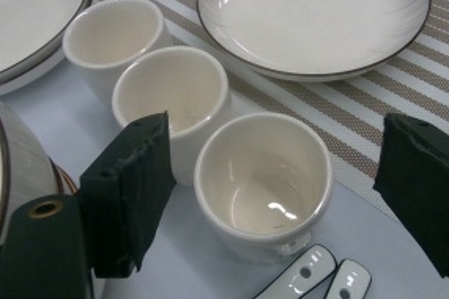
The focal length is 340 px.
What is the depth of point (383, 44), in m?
0.264
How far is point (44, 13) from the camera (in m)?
0.325
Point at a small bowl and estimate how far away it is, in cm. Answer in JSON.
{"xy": [263, 172], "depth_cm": 20.6}
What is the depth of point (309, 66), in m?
0.268
